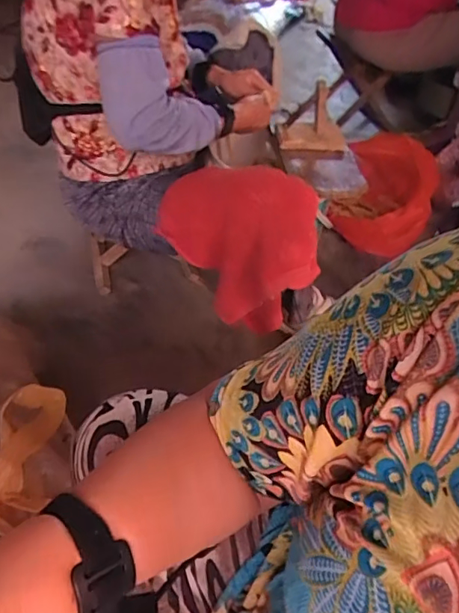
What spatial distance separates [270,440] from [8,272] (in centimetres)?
114.3

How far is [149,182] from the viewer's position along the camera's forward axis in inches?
37.78

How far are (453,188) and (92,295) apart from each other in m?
1.038

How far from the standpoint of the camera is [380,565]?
0.222 meters

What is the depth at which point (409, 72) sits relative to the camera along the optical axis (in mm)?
1839

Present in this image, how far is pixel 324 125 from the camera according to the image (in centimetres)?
113.1

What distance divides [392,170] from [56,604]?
1.484 metres

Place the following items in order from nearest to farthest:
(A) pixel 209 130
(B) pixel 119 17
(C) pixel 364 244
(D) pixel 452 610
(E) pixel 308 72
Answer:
(D) pixel 452 610 → (B) pixel 119 17 → (A) pixel 209 130 → (C) pixel 364 244 → (E) pixel 308 72

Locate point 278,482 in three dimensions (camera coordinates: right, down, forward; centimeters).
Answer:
(3.2, 11.5, 32.8)

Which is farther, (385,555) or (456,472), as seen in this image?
(385,555)

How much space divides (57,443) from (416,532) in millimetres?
709

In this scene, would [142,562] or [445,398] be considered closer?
[445,398]

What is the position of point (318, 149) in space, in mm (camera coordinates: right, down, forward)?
(199, -351, 1123)

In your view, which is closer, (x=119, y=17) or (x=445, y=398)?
(x=445, y=398)

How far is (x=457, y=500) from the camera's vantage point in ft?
0.640

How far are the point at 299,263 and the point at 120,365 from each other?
46.8 centimetres

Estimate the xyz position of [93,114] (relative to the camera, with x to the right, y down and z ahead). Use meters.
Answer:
(-0.241, -0.340, 0.891)

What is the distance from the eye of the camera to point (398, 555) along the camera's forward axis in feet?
0.704

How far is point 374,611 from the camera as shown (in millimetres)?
221

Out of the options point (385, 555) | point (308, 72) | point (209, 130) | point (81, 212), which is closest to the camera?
point (385, 555)

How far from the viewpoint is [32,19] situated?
0.771 meters

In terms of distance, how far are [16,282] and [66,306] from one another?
7.43 inches

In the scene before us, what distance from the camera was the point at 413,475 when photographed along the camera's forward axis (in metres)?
0.213
